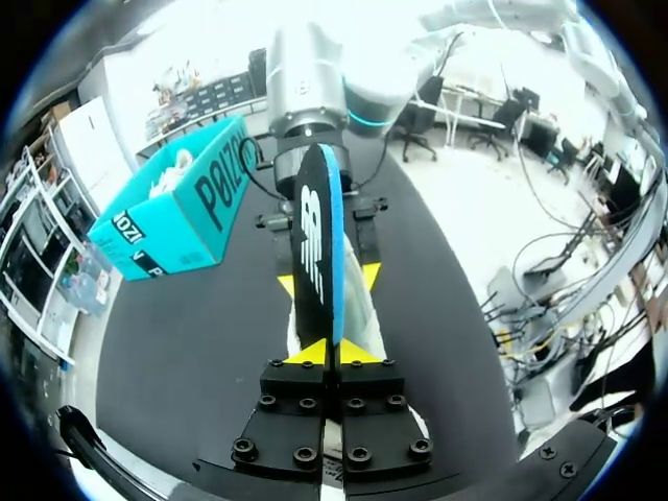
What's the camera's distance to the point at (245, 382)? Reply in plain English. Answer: Roughly 220 mm from the viewpoint.
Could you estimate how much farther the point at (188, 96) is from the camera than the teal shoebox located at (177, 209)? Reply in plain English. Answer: Something like 1397 mm.
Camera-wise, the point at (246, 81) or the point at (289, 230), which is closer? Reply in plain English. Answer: Pretty sure it's the point at (289, 230).
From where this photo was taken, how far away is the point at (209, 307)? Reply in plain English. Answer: Maybe 291 mm.
